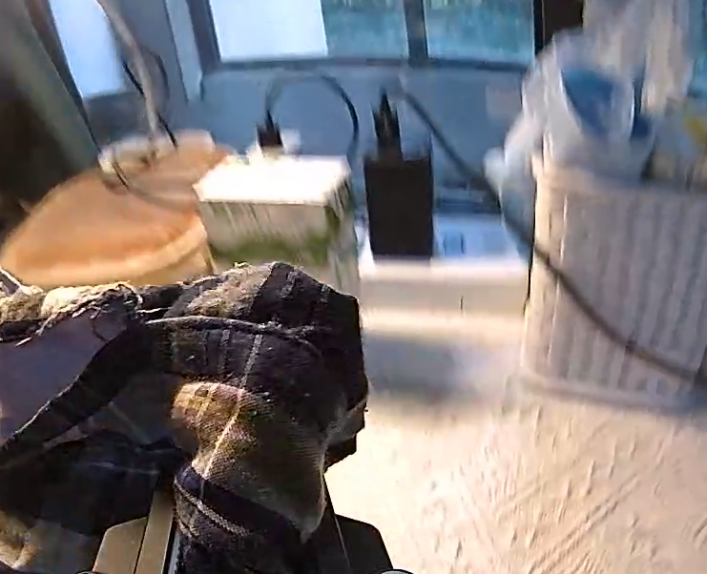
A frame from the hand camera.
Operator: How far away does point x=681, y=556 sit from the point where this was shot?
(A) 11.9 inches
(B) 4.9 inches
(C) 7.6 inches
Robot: C
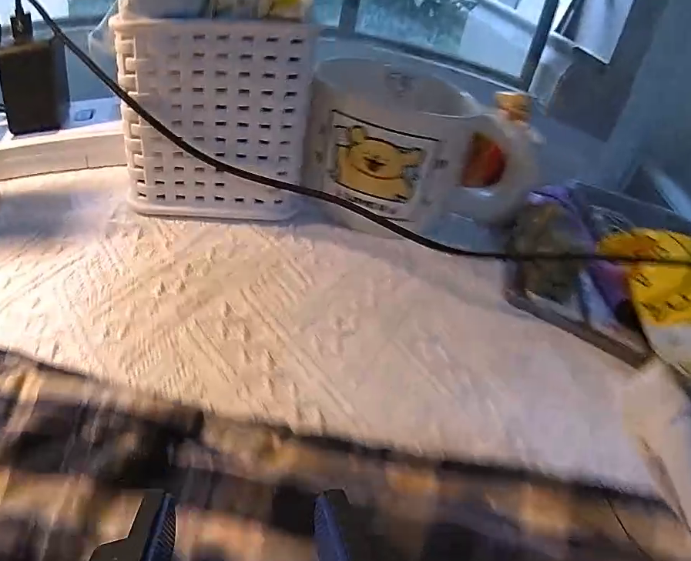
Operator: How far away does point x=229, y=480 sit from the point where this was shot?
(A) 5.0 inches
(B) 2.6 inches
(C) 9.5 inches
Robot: A
